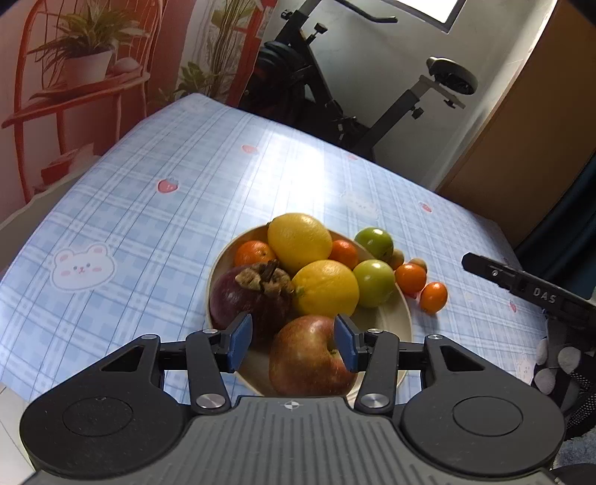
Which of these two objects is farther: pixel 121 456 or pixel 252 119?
pixel 252 119

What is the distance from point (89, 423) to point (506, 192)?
902 mm

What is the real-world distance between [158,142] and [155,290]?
0.802 feet

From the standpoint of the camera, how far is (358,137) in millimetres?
1067

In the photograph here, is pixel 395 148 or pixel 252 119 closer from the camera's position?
pixel 252 119

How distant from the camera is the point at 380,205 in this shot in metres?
0.44

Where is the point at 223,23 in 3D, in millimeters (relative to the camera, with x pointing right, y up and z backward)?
(-236, 780, -688)

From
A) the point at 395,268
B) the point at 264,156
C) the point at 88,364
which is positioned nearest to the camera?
the point at 88,364

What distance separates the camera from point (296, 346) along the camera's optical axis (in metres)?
0.15

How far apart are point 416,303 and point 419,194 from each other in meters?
0.32

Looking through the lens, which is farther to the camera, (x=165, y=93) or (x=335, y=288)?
(x=165, y=93)

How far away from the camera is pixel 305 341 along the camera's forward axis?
0.15 metres

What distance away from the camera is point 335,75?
1196mm

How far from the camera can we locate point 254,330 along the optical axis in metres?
0.18

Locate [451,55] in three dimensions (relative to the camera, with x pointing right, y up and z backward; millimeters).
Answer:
(727, 904, -882)

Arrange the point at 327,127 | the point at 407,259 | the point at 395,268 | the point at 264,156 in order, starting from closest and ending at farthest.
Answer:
the point at 395,268, the point at 407,259, the point at 264,156, the point at 327,127

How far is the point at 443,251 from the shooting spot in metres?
0.43

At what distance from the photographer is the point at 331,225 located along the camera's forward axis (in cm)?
35.7

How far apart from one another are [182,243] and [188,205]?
5.6 centimetres

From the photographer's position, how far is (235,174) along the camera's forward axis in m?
0.36

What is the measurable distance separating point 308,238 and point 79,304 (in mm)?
211

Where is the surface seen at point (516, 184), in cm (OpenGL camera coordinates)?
(63.8, 19.4, -58.6)

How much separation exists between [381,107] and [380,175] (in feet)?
3.02
